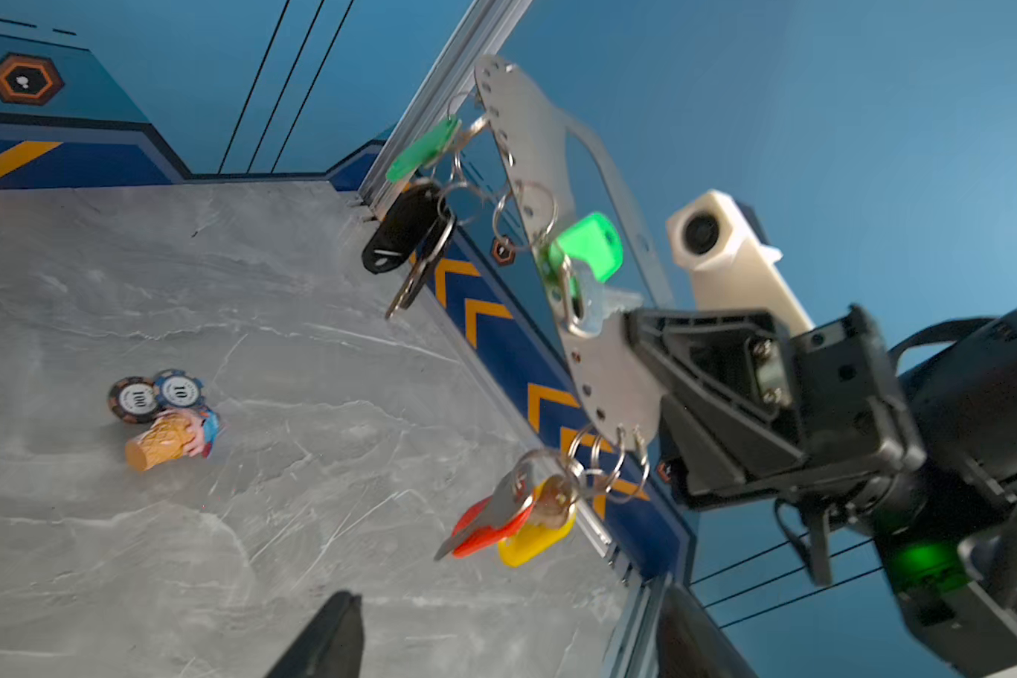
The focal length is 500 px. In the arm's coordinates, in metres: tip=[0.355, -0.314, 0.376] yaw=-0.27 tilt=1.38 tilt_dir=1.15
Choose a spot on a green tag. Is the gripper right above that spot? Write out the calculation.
Green tag: at (590, 242)
Spot straight below the gripper: below the image
Gap right in the image ~ 0.021 m
Gap up in the image ~ 0.119 m
Image right, in the arm's axes = (cos(yaw), sin(yaw)) = (cos(-0.27), sin(-0.27)) = (0.964, -0.267)
Image up, in the arm's axes = (-sin(yaw), cos(yaw)) = (0.267, 0.964)
Move = gap right * image right + gap up * image up = 0.021 * (0.964, -0.267) + 0.119 * (0.267, 0.964) = (0.052, 0.109) m
Goal = tip + move = (0.355, -0.314) + (0.052, 0.109) = (0.407, -0.205) m
Length of the move = sqrt(0.052**2 + 0.109**2) = 0.121 m
Lined up (within 0.02 m)? 0.121 >= 0.02, so no
